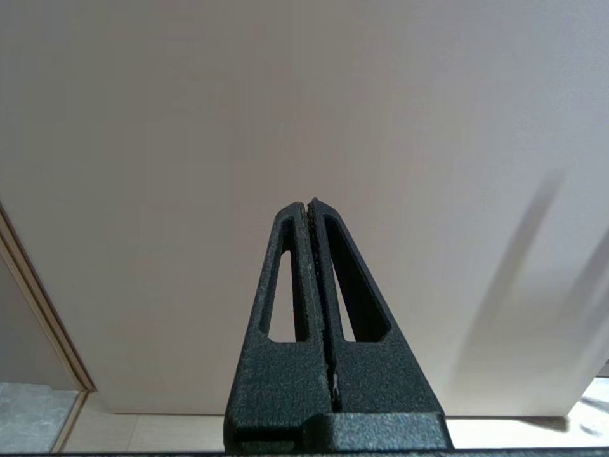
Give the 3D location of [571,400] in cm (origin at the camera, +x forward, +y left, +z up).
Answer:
(84.1, -51.6, -33.4)

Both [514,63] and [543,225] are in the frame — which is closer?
[514,63]

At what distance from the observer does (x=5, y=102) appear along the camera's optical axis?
0.468m

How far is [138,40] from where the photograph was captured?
1.427 ft

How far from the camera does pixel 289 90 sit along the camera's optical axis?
18.52 inches

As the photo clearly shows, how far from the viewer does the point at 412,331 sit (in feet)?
2.337

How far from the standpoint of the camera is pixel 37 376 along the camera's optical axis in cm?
83.7

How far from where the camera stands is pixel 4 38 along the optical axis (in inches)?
16.88

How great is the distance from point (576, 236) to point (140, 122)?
599 mm

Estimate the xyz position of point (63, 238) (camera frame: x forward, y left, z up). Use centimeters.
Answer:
(58.5, 35.6, -1.5)

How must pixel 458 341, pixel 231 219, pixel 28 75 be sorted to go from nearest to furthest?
pixel 28 75
pixel 231 219
pixel 458 341

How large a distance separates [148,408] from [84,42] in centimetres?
72.1

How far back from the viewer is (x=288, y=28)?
17.08 inches

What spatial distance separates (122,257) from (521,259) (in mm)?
589

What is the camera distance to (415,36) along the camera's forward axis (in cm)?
44.4

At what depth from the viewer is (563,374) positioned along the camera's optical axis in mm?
789

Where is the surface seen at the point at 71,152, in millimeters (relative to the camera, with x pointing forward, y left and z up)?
(506, 297, 97)

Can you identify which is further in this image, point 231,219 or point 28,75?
point 231,219

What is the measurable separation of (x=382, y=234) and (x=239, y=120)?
9.88 inches

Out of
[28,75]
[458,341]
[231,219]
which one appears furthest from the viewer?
[458,341]

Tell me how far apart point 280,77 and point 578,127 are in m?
0.352

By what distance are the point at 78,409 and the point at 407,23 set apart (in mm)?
930
